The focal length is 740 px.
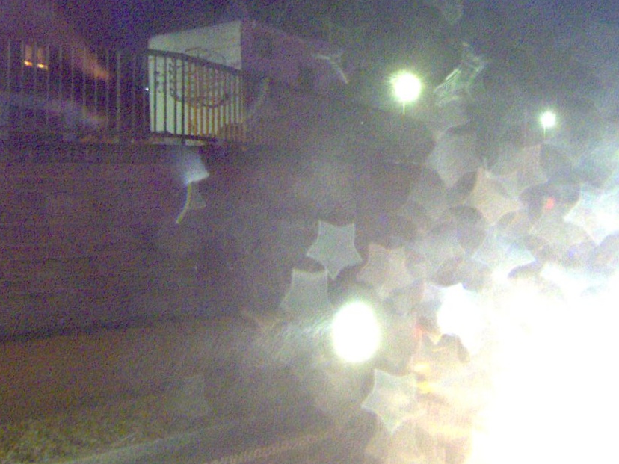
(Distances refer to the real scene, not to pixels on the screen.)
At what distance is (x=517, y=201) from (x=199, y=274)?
399cm

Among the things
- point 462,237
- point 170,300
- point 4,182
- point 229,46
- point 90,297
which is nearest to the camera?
point 462,237

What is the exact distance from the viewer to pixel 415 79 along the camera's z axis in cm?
6651

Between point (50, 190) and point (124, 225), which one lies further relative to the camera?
point (124, 225)

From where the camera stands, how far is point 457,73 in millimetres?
66317

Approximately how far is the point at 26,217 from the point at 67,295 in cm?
84

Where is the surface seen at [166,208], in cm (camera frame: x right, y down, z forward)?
(-153, -25, 780)

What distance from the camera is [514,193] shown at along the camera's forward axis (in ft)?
17.0

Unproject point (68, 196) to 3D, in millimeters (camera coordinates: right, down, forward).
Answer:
(-2334, -332, 6974)

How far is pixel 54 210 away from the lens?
272 inches

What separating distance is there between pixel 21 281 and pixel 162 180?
5.98ft

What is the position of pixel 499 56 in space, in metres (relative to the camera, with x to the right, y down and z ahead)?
(9.45, -8.55, 37.94)

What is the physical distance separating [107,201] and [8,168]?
1.07 m

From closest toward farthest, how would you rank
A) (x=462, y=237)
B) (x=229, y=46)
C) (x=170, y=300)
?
(x=462, y=237) → (x=170, y=300) → (x=229, y=46)

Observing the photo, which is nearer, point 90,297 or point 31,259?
point 31,259

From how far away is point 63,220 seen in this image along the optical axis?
6972 millimetres

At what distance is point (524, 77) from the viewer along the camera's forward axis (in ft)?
123

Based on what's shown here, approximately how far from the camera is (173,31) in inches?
559

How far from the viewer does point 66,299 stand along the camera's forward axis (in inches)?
276

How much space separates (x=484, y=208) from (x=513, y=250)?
0.43 meters

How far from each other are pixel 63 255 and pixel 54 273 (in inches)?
7.7

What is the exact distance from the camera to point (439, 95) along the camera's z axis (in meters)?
64.6
